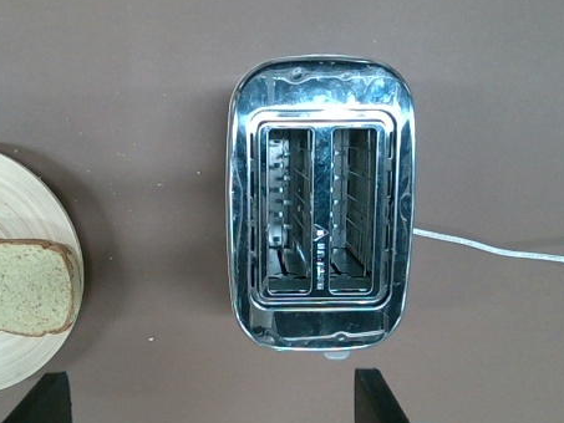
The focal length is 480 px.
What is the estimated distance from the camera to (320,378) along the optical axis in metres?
0.624

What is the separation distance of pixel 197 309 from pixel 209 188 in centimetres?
15.2

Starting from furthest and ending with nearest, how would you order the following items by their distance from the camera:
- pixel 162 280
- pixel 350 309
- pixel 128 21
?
pixel 162 280 > pixel 128 21 > pixel 350 309

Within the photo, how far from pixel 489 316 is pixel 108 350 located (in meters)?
0.482

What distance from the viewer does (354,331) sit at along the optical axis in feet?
1.381

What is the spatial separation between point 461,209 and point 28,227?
1.692 feet

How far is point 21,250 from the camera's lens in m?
0.521

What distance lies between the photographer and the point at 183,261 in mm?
584

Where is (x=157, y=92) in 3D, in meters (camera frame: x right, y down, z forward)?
(-0.145, -0.138, 0.547)

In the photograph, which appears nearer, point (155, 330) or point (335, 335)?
point (335, 335)

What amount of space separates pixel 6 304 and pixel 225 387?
0.285 metres

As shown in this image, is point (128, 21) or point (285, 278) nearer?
point (285, 278)

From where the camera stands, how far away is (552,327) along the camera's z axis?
0.635 m

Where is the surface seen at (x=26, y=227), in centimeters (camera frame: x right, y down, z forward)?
(-29.8, 1.8, 53.9)

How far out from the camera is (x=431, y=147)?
1.915 feet

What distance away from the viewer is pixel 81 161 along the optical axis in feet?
1.815

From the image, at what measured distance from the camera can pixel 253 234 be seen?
40.3 centimetres

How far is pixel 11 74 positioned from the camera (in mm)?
530

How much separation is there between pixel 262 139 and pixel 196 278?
26.0 centimetres

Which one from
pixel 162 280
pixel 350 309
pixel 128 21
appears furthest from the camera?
pixel 162 280

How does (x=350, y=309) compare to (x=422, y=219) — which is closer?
(x=350, y=309)

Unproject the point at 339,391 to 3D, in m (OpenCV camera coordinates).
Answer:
(0.073, 0.231, 0.629)

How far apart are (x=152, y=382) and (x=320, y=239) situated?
0.344m
